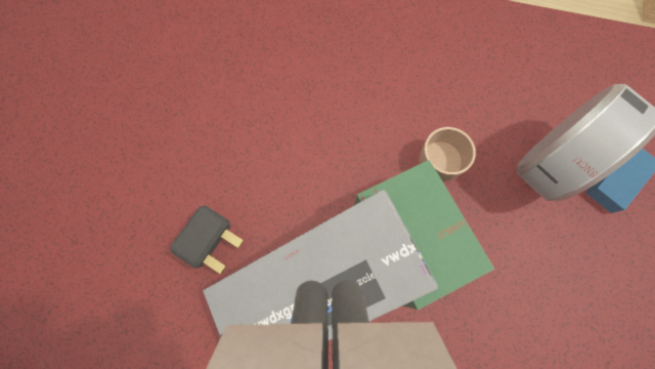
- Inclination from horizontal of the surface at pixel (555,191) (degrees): 86 deg
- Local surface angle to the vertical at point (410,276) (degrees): 69 deg
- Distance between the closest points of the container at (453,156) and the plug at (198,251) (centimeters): 14.9 centimeters
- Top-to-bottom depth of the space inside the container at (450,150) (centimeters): 2.2 centimeters
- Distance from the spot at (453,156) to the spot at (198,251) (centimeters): 21.0 centimeters
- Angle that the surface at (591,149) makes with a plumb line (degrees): 52 deg
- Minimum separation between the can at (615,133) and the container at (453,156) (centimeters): 3.1 centimeters
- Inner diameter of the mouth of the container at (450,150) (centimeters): 3.4 centimeters
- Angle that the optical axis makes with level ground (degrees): 74 deg
